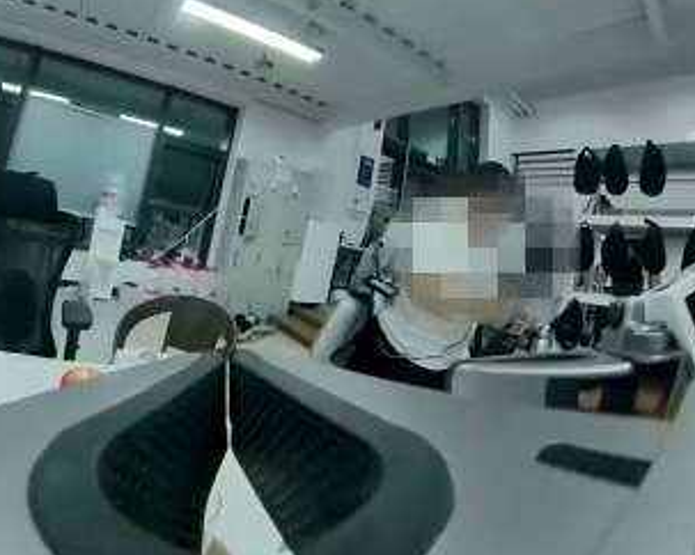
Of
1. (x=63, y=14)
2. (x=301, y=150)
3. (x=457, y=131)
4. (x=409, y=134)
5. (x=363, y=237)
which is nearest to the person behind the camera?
(x=63, y=14)

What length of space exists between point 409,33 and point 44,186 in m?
3.038

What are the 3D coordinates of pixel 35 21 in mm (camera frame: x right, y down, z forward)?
(-3007, -2511, 1869)

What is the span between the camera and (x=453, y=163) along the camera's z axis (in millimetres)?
7681

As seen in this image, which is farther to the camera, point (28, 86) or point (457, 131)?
point (457, 131)

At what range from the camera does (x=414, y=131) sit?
670.1cm

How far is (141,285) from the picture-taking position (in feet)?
10.568

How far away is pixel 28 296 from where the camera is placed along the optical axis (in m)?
0.892

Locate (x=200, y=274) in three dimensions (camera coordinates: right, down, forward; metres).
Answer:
(-1.599, 0.010, 3.652)

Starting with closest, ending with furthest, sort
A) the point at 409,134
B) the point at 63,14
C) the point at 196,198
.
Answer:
the point at 63,14 < the point at 196,198 < the point at 409,134

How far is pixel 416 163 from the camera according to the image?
22.422 ft

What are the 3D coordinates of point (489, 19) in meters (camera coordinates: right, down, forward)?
(1.272, -1.893, 2.330)

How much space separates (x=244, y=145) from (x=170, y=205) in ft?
3.979

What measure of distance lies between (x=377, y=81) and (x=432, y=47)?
946mm

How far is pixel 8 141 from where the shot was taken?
2.262m

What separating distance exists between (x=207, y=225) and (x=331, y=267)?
171.3cm

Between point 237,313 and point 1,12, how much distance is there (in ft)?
13.985

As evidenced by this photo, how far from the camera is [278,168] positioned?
3.800 metres

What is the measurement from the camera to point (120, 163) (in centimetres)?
321.5

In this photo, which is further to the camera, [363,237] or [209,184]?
[363,237]

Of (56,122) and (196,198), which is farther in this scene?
(196,198)

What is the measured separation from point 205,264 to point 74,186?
187.6 centimetres

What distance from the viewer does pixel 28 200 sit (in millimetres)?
840
